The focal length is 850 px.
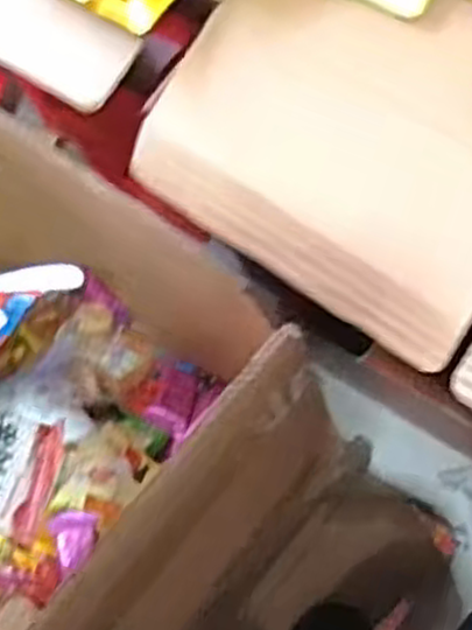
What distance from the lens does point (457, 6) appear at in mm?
478

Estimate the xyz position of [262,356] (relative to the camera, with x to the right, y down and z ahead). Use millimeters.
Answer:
(16, 24, 485)

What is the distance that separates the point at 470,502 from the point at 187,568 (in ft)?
1.264

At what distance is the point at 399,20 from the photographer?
1.592 feet

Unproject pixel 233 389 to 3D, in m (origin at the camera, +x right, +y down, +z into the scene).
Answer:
(0.000, 0.042, 0.482)

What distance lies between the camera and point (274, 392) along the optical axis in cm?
52.4

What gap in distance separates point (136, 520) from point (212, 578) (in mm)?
185

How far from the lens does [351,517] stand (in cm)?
85.1

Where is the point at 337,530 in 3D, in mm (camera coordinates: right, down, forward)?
(103, 220, 846)

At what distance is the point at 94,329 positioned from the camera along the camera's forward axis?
2.977ft

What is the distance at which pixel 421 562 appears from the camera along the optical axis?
0.831 metres

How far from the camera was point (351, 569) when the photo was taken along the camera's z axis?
0.834 metres

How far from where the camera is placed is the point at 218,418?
0.481m

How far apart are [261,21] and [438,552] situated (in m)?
0.553

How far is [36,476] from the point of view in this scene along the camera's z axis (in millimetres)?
494

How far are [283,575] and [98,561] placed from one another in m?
0.404
